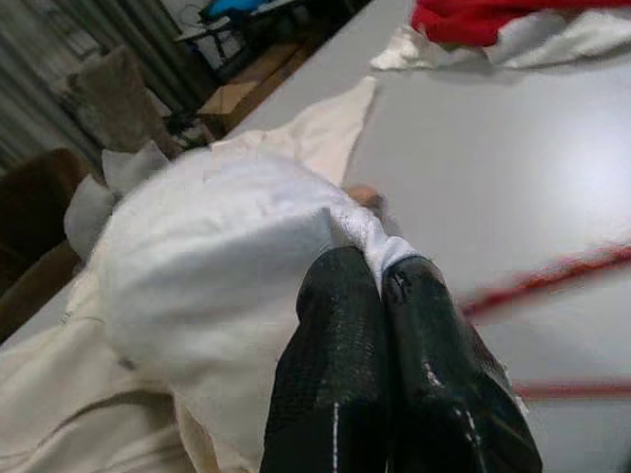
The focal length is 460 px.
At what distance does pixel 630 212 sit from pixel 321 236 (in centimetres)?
26.1

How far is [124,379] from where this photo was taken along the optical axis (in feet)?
1.012

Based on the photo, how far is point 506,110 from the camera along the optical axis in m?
0.424

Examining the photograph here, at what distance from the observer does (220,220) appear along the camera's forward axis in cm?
12.1

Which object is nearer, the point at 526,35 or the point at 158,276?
the point at 158,276

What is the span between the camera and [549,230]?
30.3 cm

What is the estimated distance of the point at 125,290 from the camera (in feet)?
0.448

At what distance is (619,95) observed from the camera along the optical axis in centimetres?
35.8

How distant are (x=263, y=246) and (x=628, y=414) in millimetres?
204

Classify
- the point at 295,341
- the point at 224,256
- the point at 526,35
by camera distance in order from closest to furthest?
the point at 295,341
the point at 224,256
the point at 526,35

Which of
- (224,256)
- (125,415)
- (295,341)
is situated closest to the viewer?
(295,341)

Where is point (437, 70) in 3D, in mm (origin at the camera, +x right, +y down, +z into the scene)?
(148, -202, 554)

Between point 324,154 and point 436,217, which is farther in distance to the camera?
point 324,154

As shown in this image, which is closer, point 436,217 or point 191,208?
point 191,208

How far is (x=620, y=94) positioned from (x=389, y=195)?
204mm

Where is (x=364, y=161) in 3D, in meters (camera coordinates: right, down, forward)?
(0.054, -0.081, 0.499)

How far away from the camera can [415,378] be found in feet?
0.199

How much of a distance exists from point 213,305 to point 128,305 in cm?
3.0

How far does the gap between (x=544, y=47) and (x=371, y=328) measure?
47.3 centimetres

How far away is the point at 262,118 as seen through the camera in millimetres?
771

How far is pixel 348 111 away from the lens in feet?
1.945

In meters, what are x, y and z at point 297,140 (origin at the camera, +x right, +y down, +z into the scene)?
(-0.023, -0.126, 0.606)

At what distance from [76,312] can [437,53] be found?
0.473 metres
